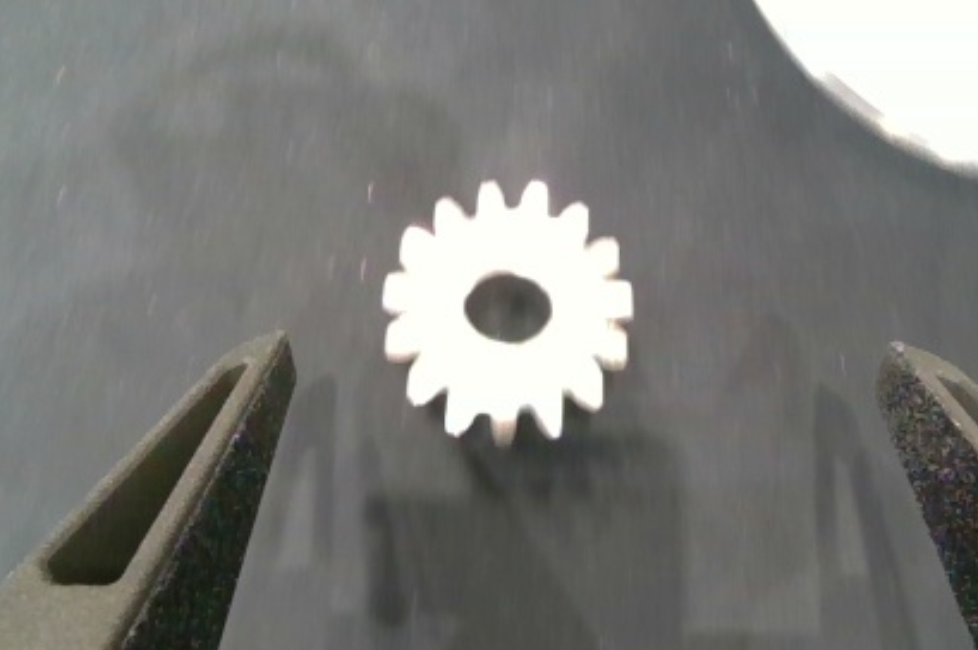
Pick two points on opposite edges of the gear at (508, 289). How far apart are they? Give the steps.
True size ≈ 4.0 cm
Edges: (508, 206), (508, 443)
Size in the image = 443 − 206 = 237 px
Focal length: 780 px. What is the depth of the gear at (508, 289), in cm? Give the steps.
Depth = focal length × true size / size in the image = 780 × 4.0 / 237 = 13.2 cm
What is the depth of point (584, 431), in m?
0.154
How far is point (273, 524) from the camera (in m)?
0.149
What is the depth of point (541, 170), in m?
0.161
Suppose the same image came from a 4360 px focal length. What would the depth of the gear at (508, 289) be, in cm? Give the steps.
Depth = focal length × true size / size in the image = 4360 × 4.0 / 237 = 73.6 cm
